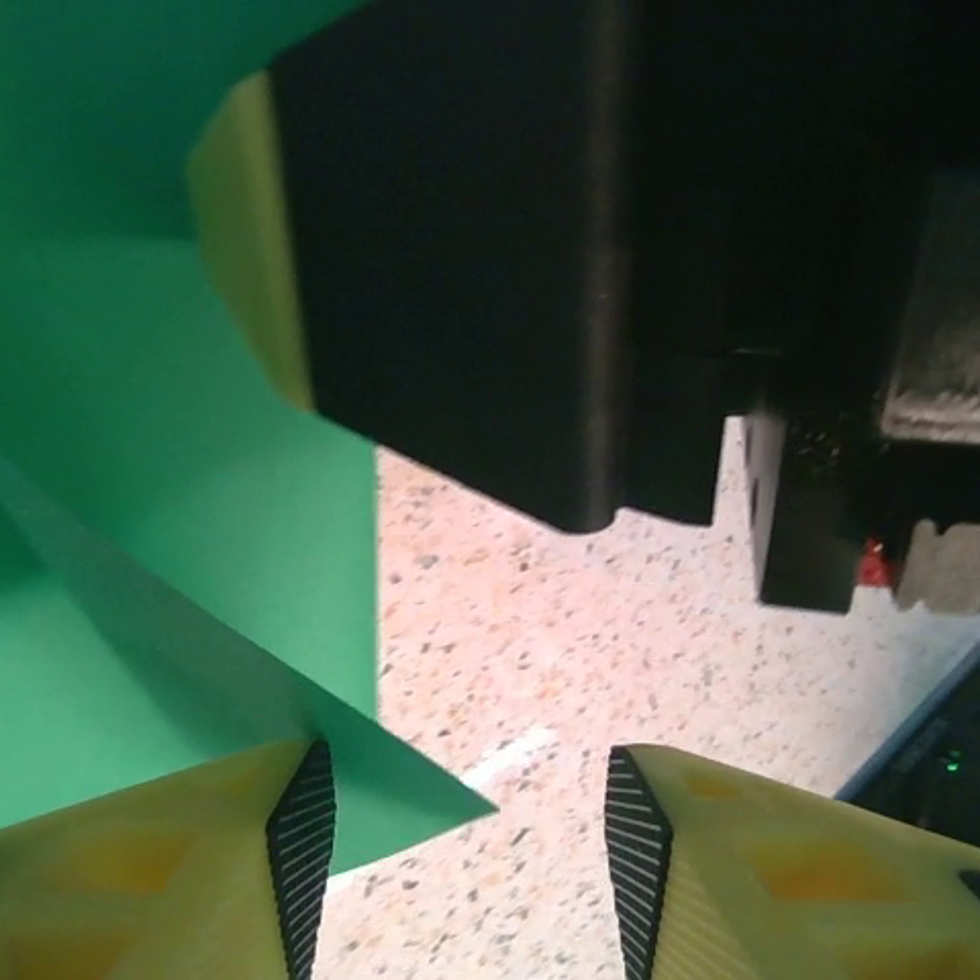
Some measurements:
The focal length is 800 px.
To center the gripper on the green sheet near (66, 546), go left or right?
Left
Say the depth of the green sheet. No need to be exact.
Around 12 centimeters
